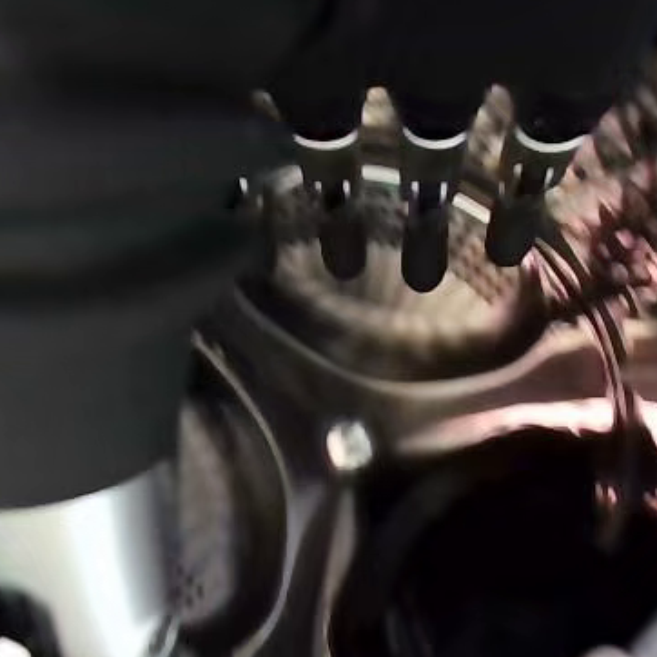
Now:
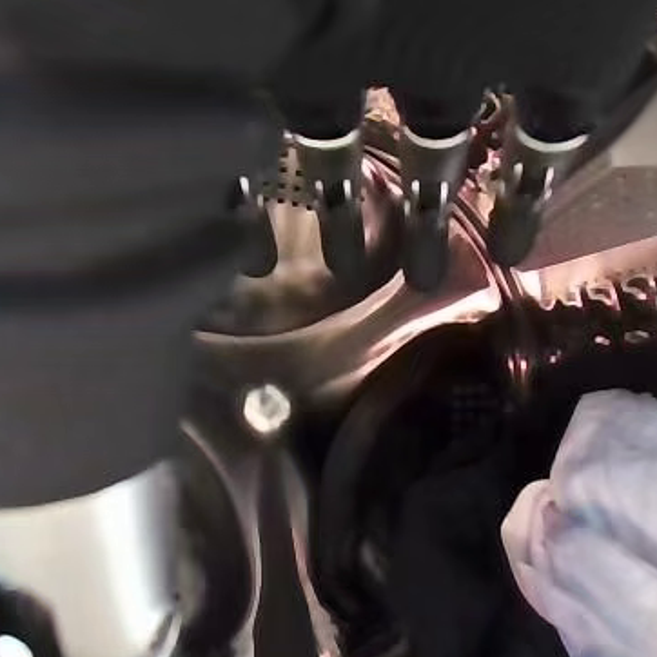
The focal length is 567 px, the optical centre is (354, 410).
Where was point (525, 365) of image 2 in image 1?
[619, 497]
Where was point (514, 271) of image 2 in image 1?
[639, 400]
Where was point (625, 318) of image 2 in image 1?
out of view
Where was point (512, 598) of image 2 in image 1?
out of view
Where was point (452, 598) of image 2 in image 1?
out of view
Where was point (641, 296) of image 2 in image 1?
out of view
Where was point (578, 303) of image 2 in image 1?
out of view
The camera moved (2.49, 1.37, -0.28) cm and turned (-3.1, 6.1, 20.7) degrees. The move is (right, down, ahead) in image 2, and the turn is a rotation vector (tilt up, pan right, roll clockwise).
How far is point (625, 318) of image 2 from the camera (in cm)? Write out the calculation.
Match in image 1: out of view, so can't triangulate
Depth ≈ 39.9 cm
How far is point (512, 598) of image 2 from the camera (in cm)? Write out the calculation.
Match in image 1: out of view, so can't triangulate
Depth ≈ 22.7 cm
